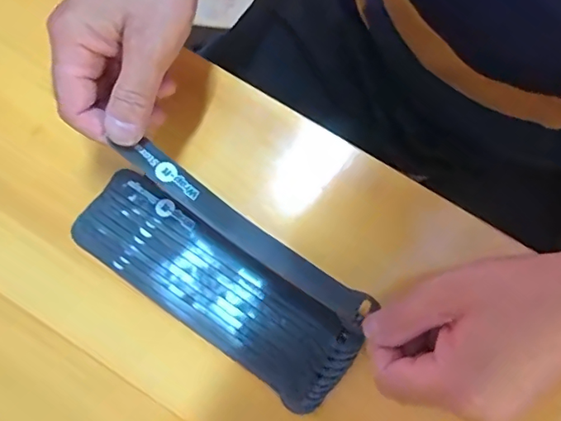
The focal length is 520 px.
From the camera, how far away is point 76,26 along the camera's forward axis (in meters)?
0.284

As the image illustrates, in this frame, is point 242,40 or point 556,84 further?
point 242,40

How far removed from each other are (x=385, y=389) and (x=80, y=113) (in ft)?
0.770

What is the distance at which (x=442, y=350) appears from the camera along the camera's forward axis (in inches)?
10.45

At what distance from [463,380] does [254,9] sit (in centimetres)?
37.4

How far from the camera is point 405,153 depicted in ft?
1.333

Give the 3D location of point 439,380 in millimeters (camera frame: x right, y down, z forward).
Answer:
(79, 85, 260)

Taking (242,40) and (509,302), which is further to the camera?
(242,40)

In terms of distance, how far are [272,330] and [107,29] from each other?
208 millimetres

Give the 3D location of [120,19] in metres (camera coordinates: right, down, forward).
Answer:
(-0.087, -0.104, 0.286)

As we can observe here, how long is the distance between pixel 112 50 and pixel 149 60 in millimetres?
24

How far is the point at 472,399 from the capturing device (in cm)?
25.4

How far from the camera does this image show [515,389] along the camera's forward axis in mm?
258

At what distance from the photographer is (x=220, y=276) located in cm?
35.5

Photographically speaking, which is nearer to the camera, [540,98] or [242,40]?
[540,98]

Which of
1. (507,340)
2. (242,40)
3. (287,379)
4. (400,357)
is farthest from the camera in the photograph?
(242,40)

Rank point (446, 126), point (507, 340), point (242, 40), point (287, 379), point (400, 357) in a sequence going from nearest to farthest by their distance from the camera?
point (507, 340), point (400, 357), point (287, 379), point (446, 126), point (242, 40)

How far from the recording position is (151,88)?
30.5cm

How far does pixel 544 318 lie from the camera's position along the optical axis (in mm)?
247

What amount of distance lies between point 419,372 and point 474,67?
0.191m

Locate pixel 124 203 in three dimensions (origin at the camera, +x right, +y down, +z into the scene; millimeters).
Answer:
(-106, -5, 359)

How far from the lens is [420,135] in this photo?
0.409 metres
